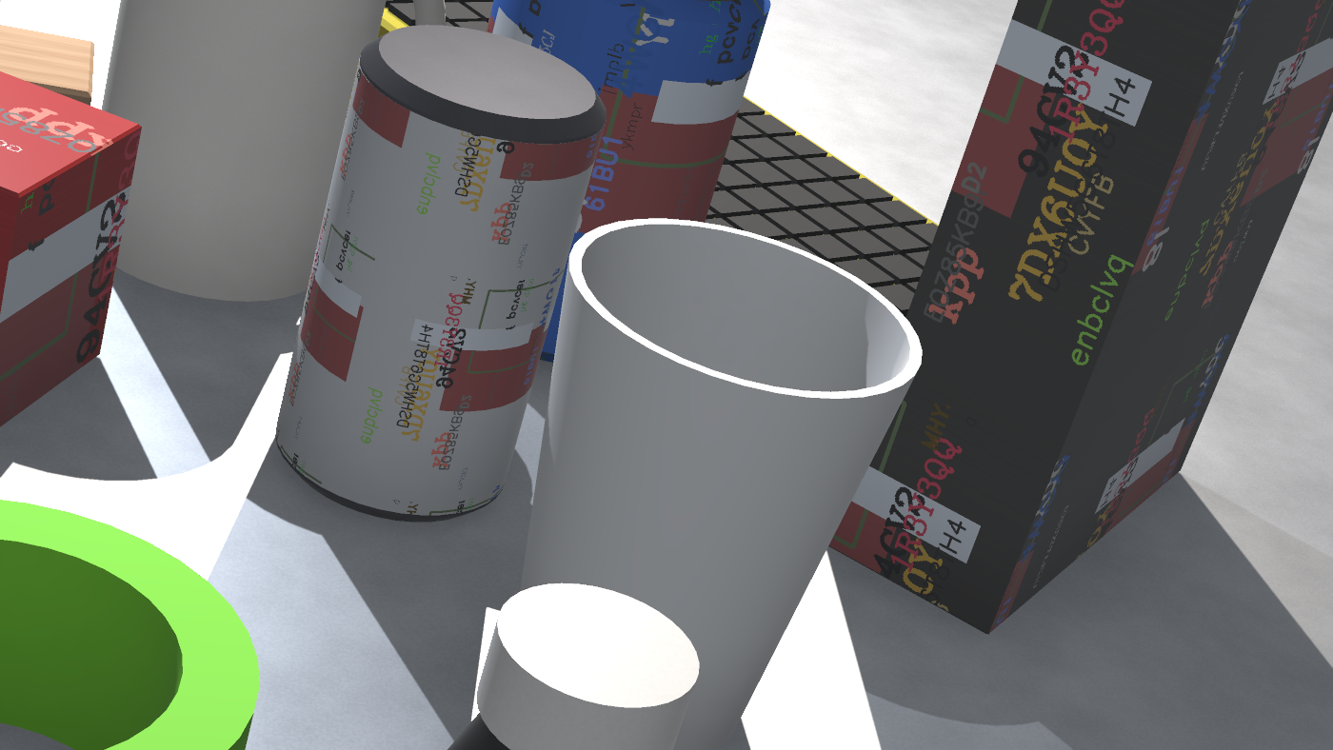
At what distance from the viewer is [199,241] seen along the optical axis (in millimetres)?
729

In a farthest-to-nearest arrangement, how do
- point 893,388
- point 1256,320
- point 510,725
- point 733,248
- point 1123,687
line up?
point 1256,320
point 1123,687
point 733,248
point 893,388
point 510,725

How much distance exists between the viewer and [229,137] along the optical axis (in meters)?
0.714

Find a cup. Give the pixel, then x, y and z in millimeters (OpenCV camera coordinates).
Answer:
(706,446), at (9, 16, 536)

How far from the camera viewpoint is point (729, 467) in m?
0.539

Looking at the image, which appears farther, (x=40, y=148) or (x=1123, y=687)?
(x=1123, y=687)

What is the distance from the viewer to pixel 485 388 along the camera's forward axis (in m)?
0.639

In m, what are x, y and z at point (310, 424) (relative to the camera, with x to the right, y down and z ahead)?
(-0.096, 0.013, 0.647)

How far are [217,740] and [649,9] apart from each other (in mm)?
304

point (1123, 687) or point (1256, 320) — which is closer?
point (1123, 687)

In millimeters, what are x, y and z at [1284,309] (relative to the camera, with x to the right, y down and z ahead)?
(252, -27, 981)

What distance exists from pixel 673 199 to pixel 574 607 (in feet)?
1.310

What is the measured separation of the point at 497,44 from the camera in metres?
0.646

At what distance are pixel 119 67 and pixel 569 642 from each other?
0.430 meters

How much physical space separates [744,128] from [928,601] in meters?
0.305

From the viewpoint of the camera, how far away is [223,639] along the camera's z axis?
503 millimetres

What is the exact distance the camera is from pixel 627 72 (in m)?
0.712

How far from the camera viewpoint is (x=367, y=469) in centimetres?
64.3
